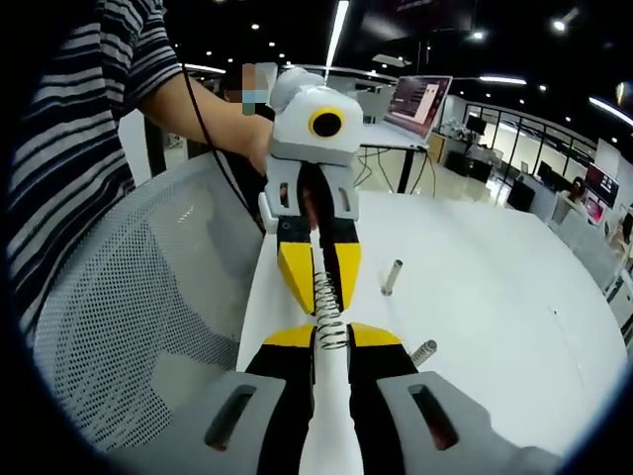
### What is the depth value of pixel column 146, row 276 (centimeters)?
approximately 14.7 centimeters

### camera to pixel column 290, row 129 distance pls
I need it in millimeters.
approximately 148 millimeters

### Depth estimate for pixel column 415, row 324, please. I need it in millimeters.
approximately 239 millimeters

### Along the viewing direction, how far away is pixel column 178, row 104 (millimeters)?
approximately 194 millimeters

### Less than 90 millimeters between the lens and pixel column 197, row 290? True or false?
false

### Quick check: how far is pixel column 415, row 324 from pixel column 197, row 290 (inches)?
approximately 10.8 inches

